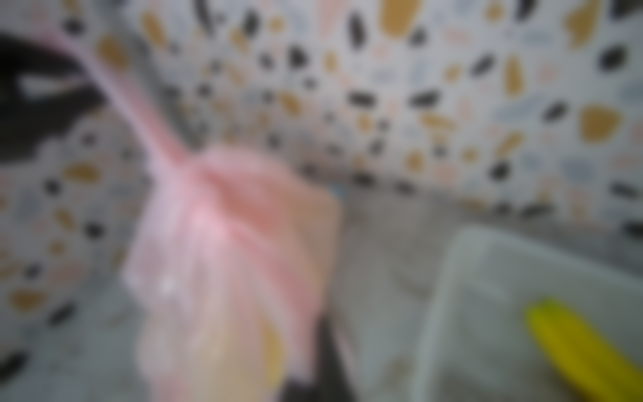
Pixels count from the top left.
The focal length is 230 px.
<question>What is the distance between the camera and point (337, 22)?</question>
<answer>354 mm.</answer>
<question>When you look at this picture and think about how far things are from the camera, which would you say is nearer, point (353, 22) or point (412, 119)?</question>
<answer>Point (353, 22).</answer>
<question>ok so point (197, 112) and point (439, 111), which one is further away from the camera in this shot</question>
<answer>Point (197, 112).</answer>
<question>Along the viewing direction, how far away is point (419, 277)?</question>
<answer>404 mm.</answer>
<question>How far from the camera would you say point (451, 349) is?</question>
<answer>332 mm.</answer>
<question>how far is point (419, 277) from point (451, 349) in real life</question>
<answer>106 mm.</answer>
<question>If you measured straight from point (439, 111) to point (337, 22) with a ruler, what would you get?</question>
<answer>218 mm.</answer>
